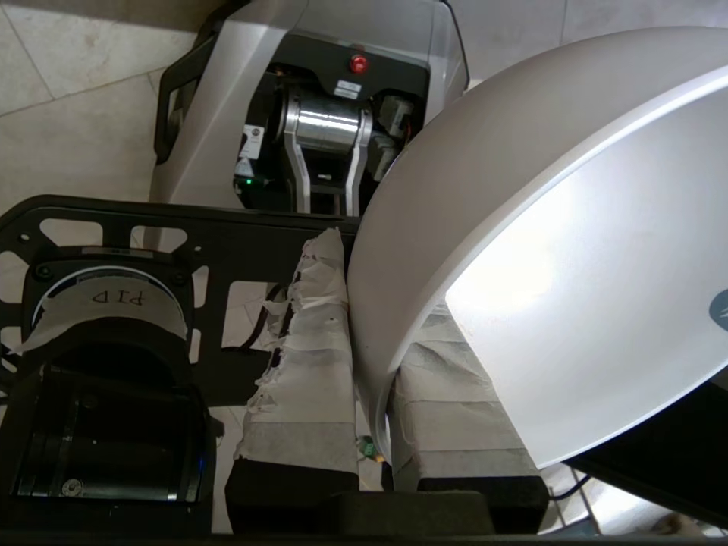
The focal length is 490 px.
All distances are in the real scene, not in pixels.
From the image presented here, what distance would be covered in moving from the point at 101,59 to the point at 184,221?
2.346 ft

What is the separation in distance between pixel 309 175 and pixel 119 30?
1.323 feet

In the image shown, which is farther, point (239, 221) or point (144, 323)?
point (239, 221)

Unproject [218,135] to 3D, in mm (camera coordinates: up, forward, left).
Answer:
(214, 758, 225)

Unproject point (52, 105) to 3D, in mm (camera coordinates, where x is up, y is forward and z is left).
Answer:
(303, 857, 563)

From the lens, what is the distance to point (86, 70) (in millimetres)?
839

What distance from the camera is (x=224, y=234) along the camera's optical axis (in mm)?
324

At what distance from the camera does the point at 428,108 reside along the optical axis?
852 mm

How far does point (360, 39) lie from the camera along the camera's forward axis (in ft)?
2.447

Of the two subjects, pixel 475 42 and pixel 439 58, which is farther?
pixel 475 42

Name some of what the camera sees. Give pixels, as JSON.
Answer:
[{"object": "dish", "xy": [591, 228]}]

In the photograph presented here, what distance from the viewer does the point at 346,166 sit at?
0.888 meters

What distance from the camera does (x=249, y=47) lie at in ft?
2.285

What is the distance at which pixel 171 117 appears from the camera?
30.15 inches

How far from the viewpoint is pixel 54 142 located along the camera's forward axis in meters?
0.894

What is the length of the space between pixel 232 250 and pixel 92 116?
0.748 m

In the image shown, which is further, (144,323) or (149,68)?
(149,68)

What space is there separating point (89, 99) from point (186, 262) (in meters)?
0.735
